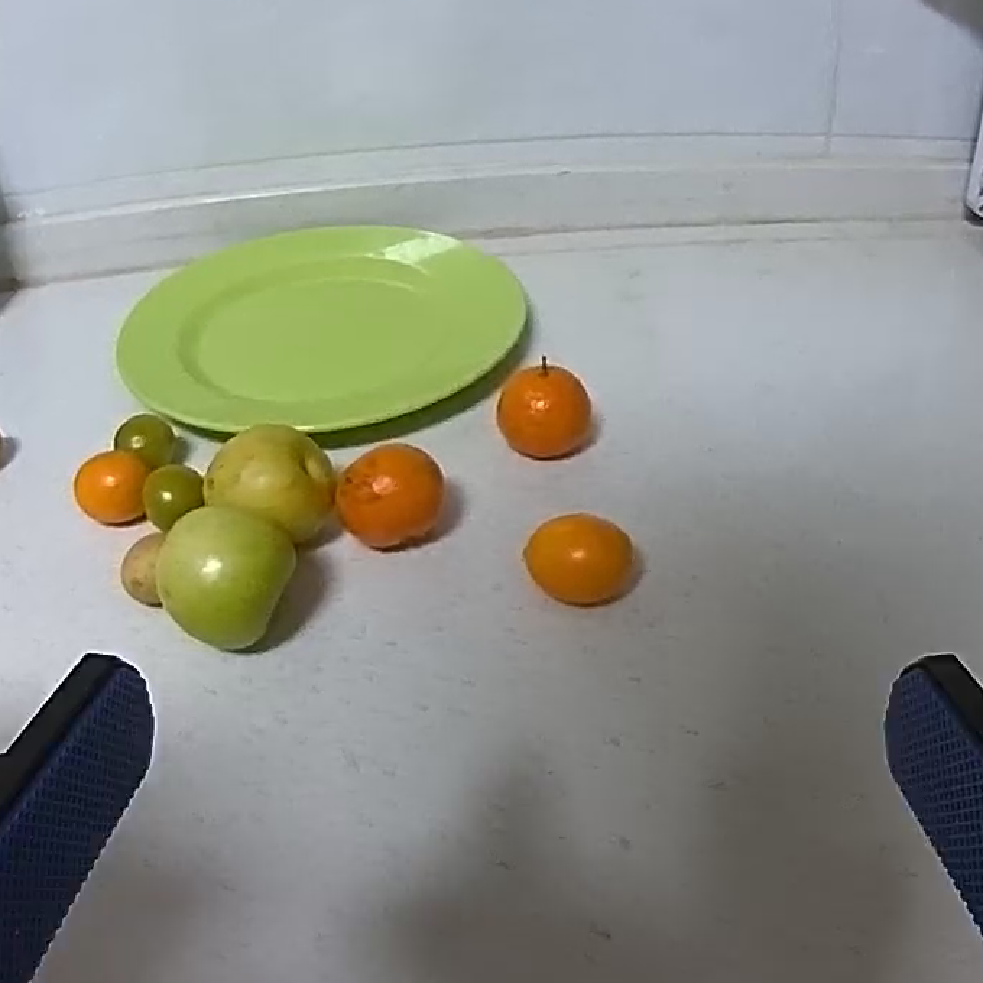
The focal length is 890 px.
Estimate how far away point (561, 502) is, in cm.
37.1
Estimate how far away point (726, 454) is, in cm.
39.9
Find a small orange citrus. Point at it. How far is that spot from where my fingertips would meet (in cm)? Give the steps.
Where the fingertips would meet: pixel (527, 641), depth ~ 12.9 cm
Small orange citrus: pixel (391, 493), depth ~ 32.6 cm
Forward = object depth - fingertip depth = 32.6 - 12.9 = 19.7 cm
Right of the fingertips ~ -4.9 cm
Down from the fingertips ~ 0.0 cm
Total distance = sqrt(forward**2 + right**2 + down**2) = sqrt(19.7**2 + (-4.9)**2 + 0.0**2) = 20.3 cm
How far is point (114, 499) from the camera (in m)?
0.343
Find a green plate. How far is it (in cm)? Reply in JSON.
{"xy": [318, 330], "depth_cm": 48.3}
